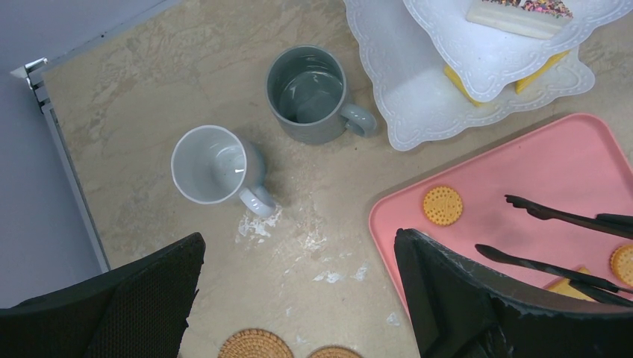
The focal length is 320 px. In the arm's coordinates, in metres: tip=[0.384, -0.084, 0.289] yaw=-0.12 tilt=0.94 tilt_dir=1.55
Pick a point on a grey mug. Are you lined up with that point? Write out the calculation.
Grey mug: at (315, 111)
Where the gripper would land, going straight down: (342, 222)
Error right in the picture: about -0.033 m
Error up in the picture: about 0.144 m
Picture right, in the arm's axes = (cos(yaw), sin(yaw)) = (cos(-0.12), sin(-0.12)) = (0.993, -0.120)
Picture up, in the arm's axes = (-sin(yaw), cos(yaw)) = (0.120, 0.993)
Move = error right * picture right + error up * picture up = -0.033 * (0.993, -0.120) + 0.144 * (0.120, 0.993) = (-0.015, 0.147) m
Target = tip + move = (0.384, -0.084) + (-0.015, 0.147) = (0.369, 0.063) m
Distance to move = sqrt((-0.015)^2 + 0.147^2) = 0.148 m
Lined up (within 0.02 m)? 0.148 >= 0.02, so no
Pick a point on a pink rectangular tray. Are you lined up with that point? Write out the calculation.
Pink rectangular tray: at (561, 167)
Where the gripper would land, going straight down: (342, 222)
Error right in the picture: about 0.268 m
Error up in the picture: about 0.067 m
Picture right, in the arm's axes = (cos(yaw), sin(yaw)) = (cos(-0.12), sin(-0.12)) = (0.993, -0.120)
Picture up, in the arm's axes = (-sin(yaw), cos(yaw)) = (0.120, 0.993)
Move = error right * picture right + error up * picture up = 0.268 * (0.993, -0.120) + 0.067 * (0.120, 0.993) = (0.274, 0.034) m
Target = tip + move = (0.384, -0.084) + (0.274, 0.034) = (0.658, -0.050) m
Distance to move = sqrt(0.274^2 + 0.034^2) = 0.276 m
Lined up (within 0.02 m)? 0.276 >= 0.02, so no
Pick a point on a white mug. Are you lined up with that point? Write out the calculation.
White mug: at (218, 169)
Where the gripper would land, going straight down: (342, 222)
Error right in the picture: about -0.166 m
Error up in the picture: about 0.070 m
Picture right, in the arm's axes = (cos(yaw), sin(yaw)) = (cos(-0.12), sin(-0.12)) = (0.993, -0.120)
Picture up, in the arm's axes = (-sin(yaw), cos(yaw)) = (0.120, 0.993)
Move = error right * picture right + error up * picture up = -0.166 * (0.993, -0.120) + 0.070 * (0.120, 0.993) = (-0.156, 0.089) m
Target = tip + move = (0.384, -0.084) + (-0.156, 0.089) = (0.228, 0.005) m
Distance to move = sqrt((-0.156)^2 + 0.089^2) = 0.180 m
Lined up (within 0.02 m)? 0.180 >= 0.02, so no
